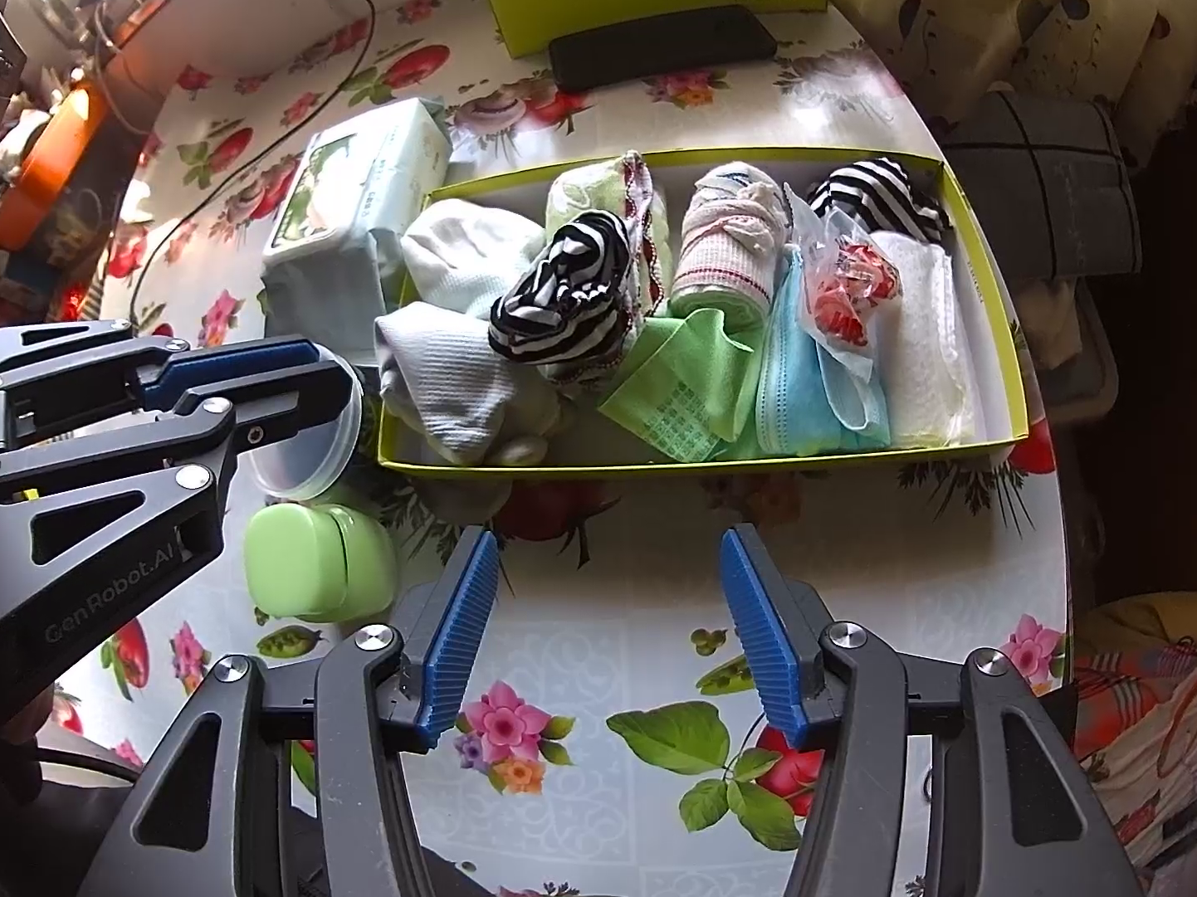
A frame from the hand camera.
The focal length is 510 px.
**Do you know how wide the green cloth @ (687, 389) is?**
approx. 5.1 centimetres

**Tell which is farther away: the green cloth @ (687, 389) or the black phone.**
the black phone

